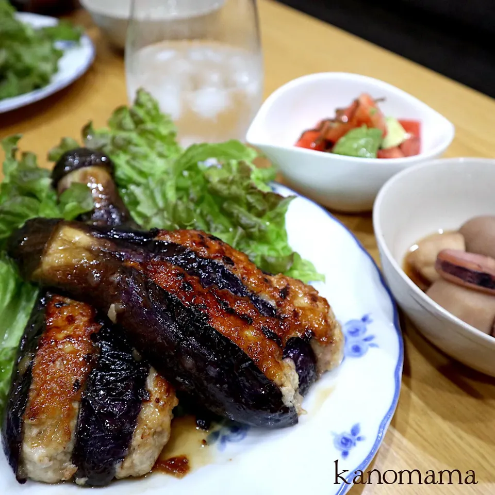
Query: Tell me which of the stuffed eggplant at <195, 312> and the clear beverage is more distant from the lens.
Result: The clear beverage is the more distant one.
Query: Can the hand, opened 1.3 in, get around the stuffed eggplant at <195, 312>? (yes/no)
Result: no
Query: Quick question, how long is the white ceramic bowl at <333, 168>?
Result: Somewhere around 4.5 in.
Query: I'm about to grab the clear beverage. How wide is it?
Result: About 3.2 in.
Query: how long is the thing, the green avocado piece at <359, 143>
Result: Roughly 1.1 in at its longest.
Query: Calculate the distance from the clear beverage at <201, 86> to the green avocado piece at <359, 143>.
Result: 4.1 in or so.
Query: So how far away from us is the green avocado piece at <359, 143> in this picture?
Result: Approximately 14.9 in.
